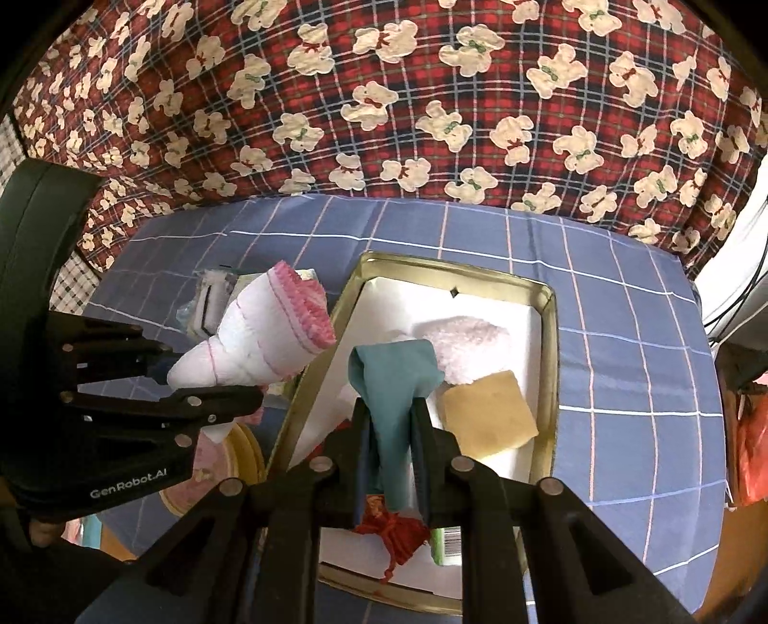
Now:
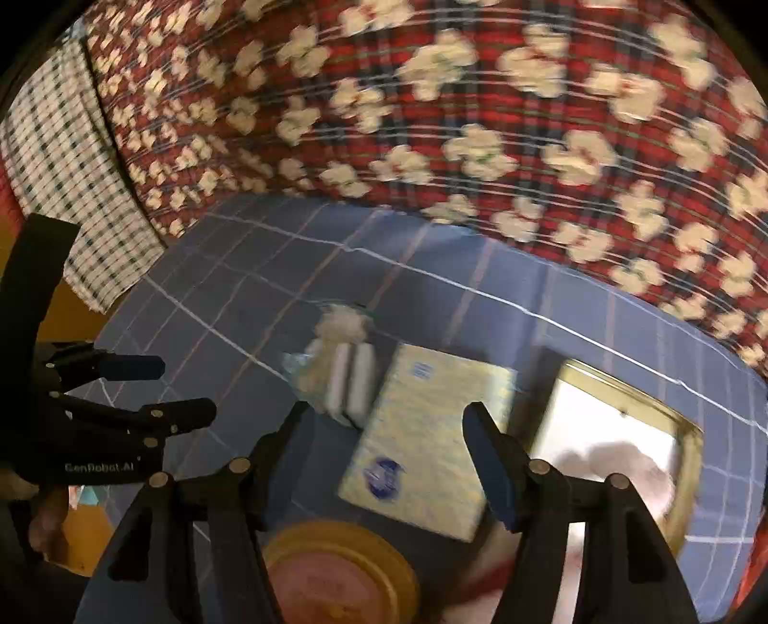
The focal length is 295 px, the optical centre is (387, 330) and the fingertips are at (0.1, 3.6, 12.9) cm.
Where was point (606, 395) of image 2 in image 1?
[427, 279]
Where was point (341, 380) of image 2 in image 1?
[201, 310]
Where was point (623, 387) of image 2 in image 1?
[440, 265]
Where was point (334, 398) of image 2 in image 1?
[197, 322]
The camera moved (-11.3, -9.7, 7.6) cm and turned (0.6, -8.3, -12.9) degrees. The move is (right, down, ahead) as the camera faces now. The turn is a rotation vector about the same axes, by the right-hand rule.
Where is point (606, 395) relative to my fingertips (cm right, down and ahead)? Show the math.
In image 1: (427, 279)
Lens distortion: too large to triangulate
Estimated depth ≈ 22.0 cm
Right of the camera ≈ 20.9 cm
Down from the camera ≈ 6.3 cm
Offset = (right, down, depth) − fingertips = (20.9, 6.3, 22.0) − (0.1, 3.6, 12.9) = (20.8, 2.7, 9.1) cm
If I closed now, would that point be between the fingertips? no
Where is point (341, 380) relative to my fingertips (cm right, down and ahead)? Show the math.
In image 1: (201, 310)
Lens distortion: too large to triangulate
Estimated depth ≈ 22.0 cm
Right of the camera = (x − centre x) × depth / focal length = (341 − 387) × 22.0 / 295 = -3.4 cm
Down from the camera = (y − centre y) × depth / focal length = (380 − 330) × 22.0 / 295 = 3.7 cm
Offset = (right, down, depth) − fingertips = (-3.4, 3.7, 22.0) − (0.1, 3.6, 12.9) = (-3.5, 0.1, 9.1) cm
If I closed now, would that point be between the fingertips? no
